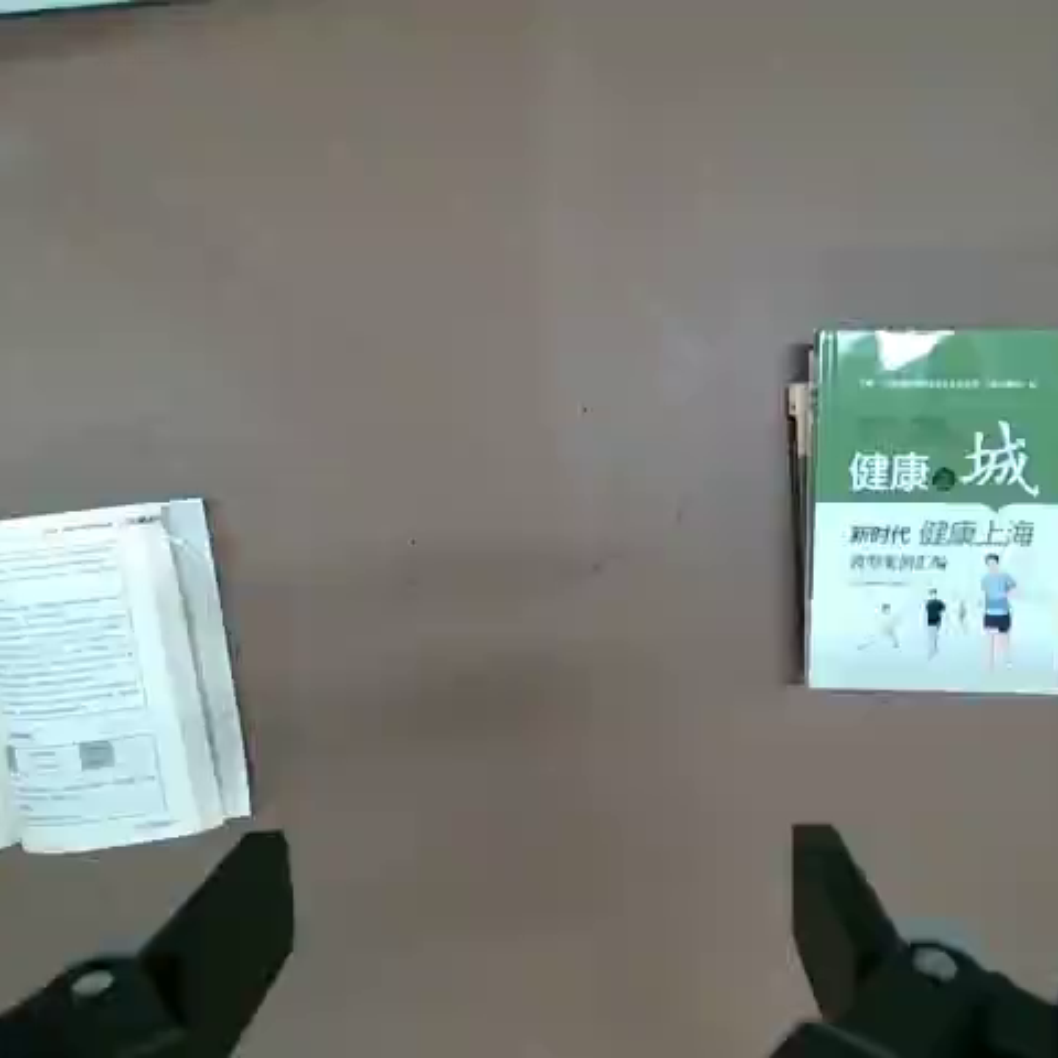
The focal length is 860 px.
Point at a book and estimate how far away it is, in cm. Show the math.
Pixel: (67, 715)
Endpoints: (34, 519), (71, 849)
Size in pixels = sqrt((71 - 34)^2 + (849 - 519)^2) = 332 px
Real size ≈ 24.0 cm
Depth = focal length * real size / size in pixels = 860 * 24.0 / 332 = 62.2 cm
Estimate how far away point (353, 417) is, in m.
0.61
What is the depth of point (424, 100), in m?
0.59
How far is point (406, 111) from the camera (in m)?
0.59
